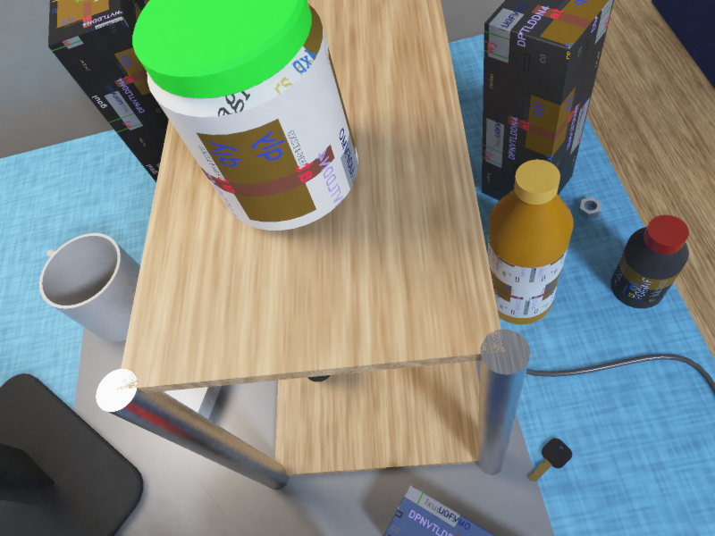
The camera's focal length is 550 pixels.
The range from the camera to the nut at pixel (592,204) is 57 cm.
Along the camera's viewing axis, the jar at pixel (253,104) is 22 cm out.
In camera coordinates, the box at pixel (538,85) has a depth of 44 cm.
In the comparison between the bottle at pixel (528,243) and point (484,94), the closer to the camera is the bottle at pixel (528,243).
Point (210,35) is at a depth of 22 cm.
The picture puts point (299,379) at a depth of 53 cm.
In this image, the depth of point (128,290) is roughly 56 cm.
